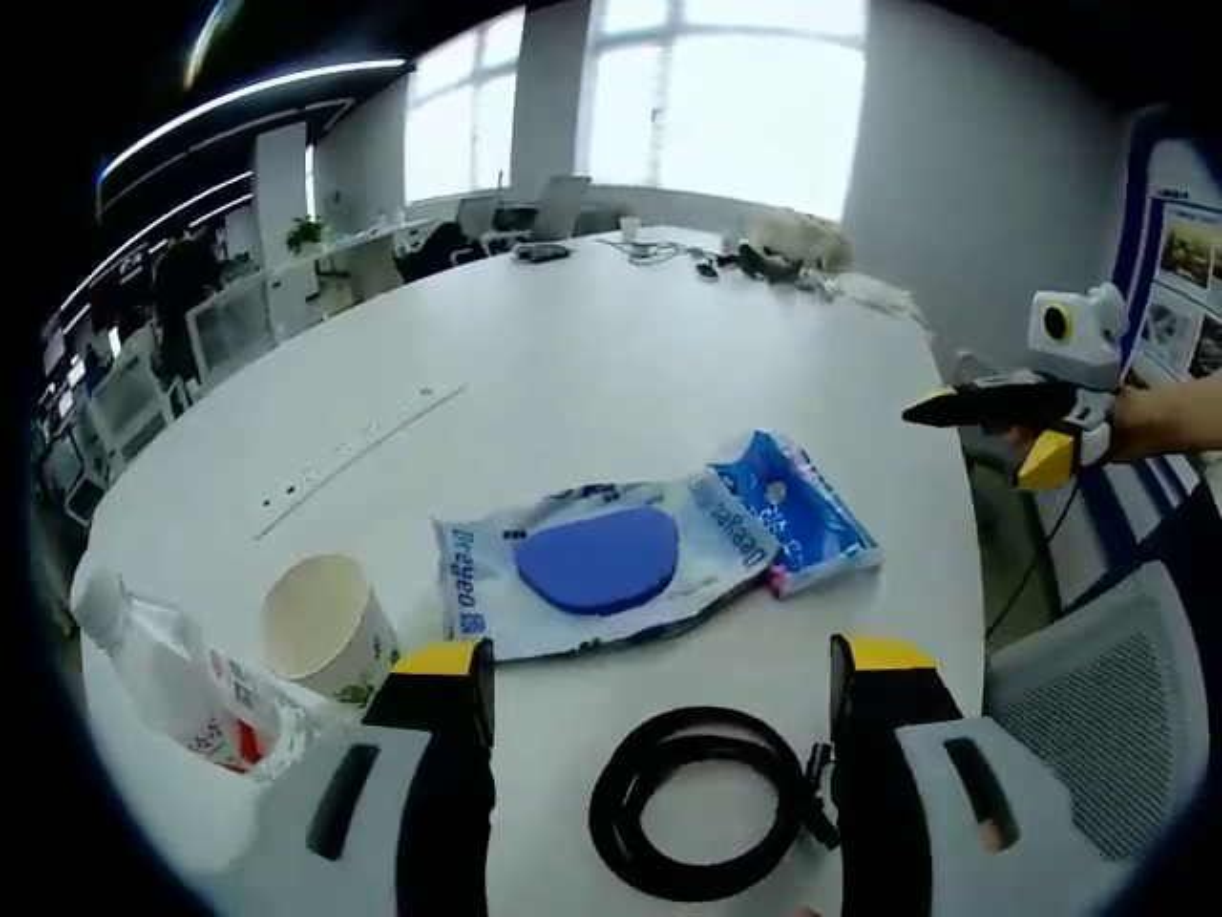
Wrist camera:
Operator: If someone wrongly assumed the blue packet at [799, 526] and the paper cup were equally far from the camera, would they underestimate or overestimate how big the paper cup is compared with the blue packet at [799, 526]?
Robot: overestimate
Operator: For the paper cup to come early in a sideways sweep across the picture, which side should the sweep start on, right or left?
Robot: left
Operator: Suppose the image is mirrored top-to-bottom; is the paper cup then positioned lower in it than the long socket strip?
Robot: no
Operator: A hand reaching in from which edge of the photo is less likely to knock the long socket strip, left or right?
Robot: right
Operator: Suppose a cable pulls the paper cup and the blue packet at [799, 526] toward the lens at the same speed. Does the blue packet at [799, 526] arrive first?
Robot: no
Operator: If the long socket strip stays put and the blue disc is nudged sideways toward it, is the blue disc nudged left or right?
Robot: left
